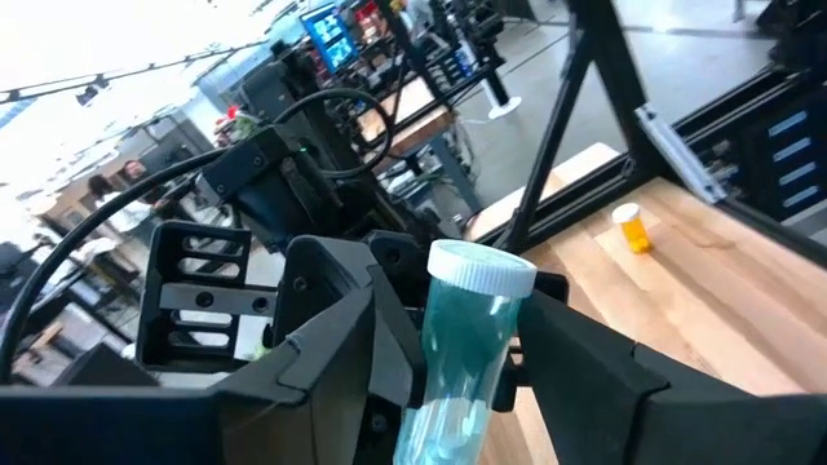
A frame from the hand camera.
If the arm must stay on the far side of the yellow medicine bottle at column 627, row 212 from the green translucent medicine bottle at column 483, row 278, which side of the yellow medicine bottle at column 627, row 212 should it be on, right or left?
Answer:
right
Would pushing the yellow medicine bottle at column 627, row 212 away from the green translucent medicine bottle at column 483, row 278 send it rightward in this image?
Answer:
yes
